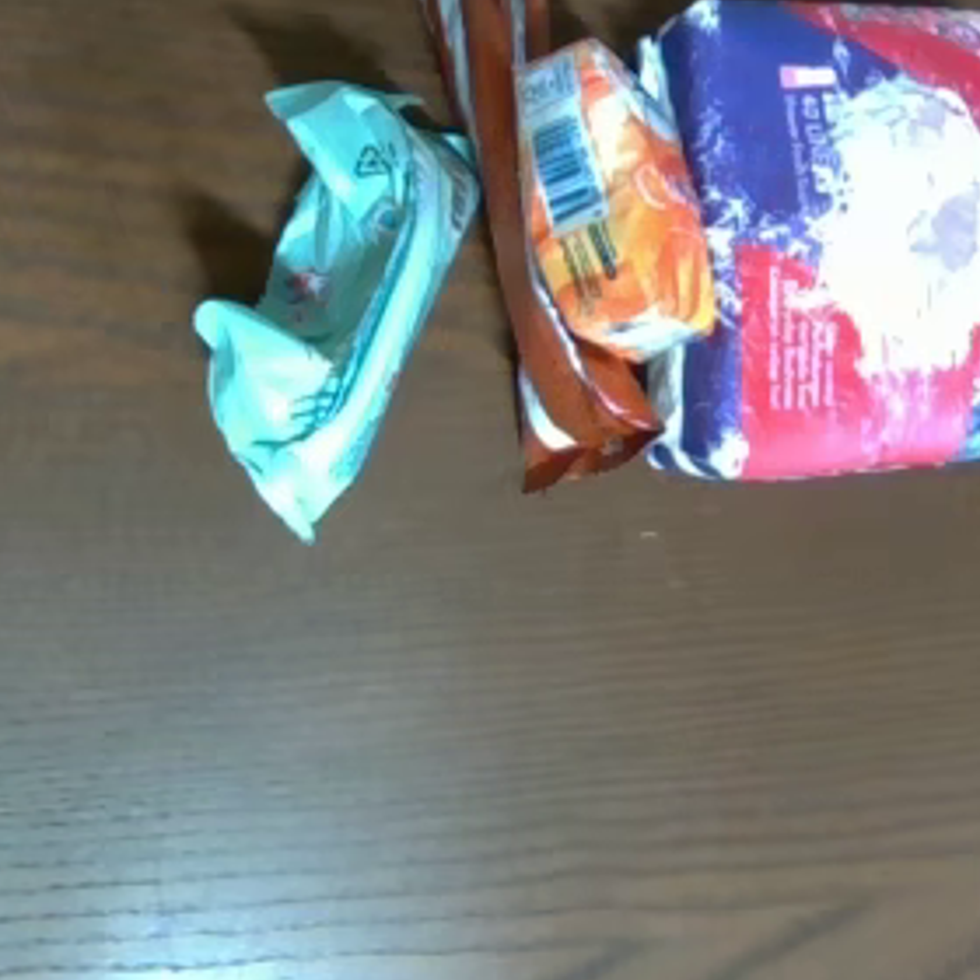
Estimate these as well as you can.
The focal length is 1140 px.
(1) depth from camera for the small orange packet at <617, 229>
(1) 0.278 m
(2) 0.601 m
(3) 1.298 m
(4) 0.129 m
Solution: 1
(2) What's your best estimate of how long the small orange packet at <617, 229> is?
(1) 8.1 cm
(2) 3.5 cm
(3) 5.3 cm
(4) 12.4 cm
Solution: 1
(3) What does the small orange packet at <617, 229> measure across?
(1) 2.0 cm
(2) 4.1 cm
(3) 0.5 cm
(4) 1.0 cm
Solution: 2
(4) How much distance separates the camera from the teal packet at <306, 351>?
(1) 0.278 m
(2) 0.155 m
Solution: 1
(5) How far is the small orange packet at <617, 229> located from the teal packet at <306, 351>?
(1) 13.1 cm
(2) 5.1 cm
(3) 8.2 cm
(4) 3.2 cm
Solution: 3
